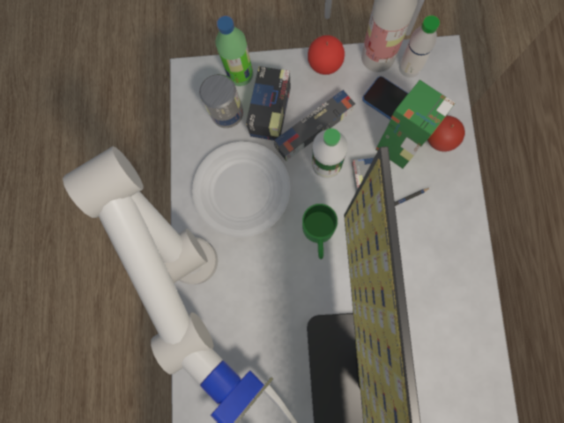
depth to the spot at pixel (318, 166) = 0.821 m
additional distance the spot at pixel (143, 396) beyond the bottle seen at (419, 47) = 0.853 m
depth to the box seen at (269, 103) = 0.838 m
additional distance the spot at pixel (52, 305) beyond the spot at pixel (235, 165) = 0.852 m
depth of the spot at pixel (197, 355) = 0.682 m
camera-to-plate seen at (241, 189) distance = 0.880 m
